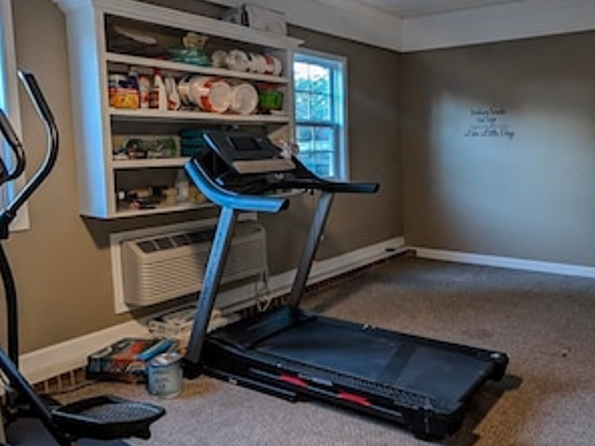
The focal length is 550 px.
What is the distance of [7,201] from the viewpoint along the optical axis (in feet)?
11.0

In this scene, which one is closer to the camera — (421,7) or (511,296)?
(511,296)

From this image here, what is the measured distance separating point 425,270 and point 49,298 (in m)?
3.19

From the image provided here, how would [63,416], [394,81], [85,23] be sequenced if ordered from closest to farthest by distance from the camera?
1. [63,416]
2. [85,23]
3. [394,81]

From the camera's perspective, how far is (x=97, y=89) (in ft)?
10.8

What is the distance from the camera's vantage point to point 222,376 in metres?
3.25

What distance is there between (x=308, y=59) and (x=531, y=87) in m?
2.11

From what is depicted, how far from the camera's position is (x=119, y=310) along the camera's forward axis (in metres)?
3.73

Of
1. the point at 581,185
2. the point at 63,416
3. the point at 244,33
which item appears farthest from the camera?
the point at 581,185

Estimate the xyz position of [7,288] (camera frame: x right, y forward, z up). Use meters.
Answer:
(-1.20, 2.72, -0.27)

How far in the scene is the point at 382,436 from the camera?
8.22 feet

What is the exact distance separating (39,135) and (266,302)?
1.96 meters

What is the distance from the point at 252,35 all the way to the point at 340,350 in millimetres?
2229

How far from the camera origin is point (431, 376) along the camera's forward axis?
9.11 ft

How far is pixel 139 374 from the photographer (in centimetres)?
328

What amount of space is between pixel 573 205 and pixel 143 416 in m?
4.09

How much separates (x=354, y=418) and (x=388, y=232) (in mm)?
3314

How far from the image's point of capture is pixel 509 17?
480cm

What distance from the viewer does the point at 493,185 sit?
5212 mm

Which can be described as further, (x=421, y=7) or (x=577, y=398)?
(x=421, y=7)

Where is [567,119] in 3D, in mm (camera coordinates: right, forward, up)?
(2506, 4619, 961)

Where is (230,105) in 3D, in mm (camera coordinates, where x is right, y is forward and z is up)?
(-415, 3828, 799)
